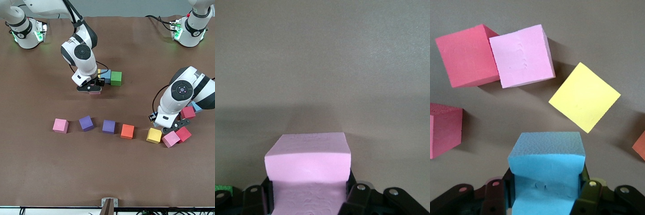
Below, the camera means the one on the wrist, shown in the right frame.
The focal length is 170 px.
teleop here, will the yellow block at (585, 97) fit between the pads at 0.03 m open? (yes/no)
no
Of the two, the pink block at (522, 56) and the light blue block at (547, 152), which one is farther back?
the pink block
